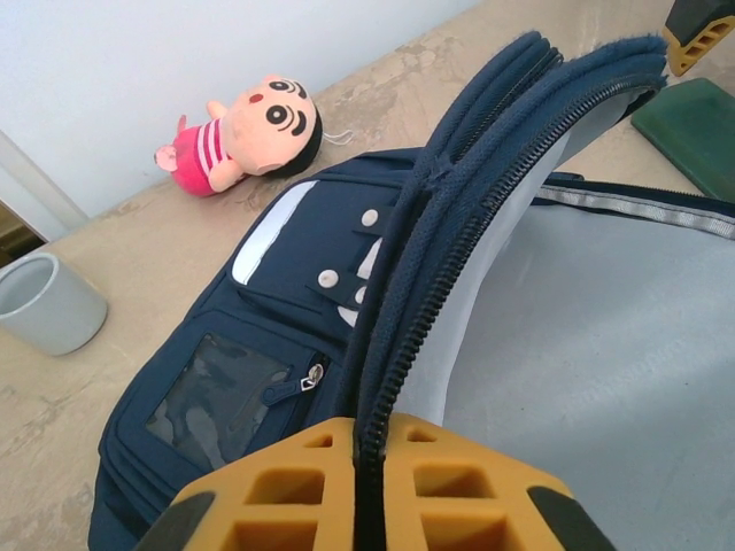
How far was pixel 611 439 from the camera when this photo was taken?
221 mm

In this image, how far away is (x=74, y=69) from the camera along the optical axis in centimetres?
52.3

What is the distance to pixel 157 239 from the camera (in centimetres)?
50.9

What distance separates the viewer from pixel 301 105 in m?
0.476

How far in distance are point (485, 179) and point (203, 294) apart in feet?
1.044

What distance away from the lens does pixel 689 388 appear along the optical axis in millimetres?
218

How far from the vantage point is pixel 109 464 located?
29.5 centimetres

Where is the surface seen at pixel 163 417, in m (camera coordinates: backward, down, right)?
(-0.303, 0.099, -0.136)

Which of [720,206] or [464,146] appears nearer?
[464,146]

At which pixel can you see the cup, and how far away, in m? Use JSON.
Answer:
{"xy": [47, 303], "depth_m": 0.388}

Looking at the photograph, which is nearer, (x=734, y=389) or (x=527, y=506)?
(x=527, y=506)

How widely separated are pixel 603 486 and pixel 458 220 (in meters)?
0.200

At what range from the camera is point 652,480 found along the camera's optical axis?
0.208 metres

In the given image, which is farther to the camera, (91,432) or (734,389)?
(91,432)

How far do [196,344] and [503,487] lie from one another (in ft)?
1.008

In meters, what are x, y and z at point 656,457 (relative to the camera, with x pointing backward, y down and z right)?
(-0.212, 0.088, 0.140)

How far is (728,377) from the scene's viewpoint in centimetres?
21.3

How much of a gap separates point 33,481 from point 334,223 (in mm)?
319

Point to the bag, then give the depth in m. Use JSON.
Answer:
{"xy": [287, 343], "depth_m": 0.316}
